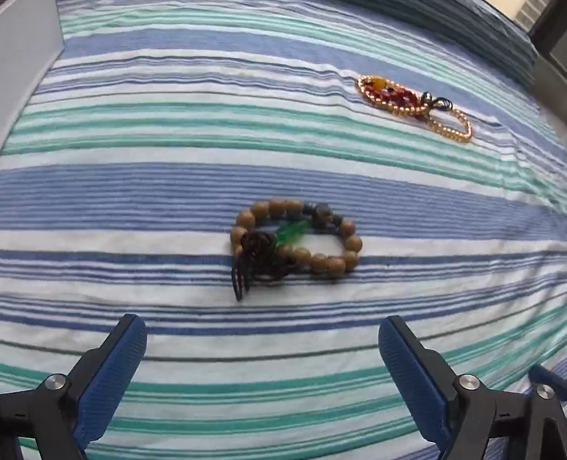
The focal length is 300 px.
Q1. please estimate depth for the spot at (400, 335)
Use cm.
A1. 9.2

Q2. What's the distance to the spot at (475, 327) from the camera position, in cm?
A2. 19.6

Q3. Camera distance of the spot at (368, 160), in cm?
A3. 24.1

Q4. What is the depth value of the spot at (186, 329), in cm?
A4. 15.0

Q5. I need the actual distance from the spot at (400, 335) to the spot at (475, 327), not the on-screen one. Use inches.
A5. 6.3

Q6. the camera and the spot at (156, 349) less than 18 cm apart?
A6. yes

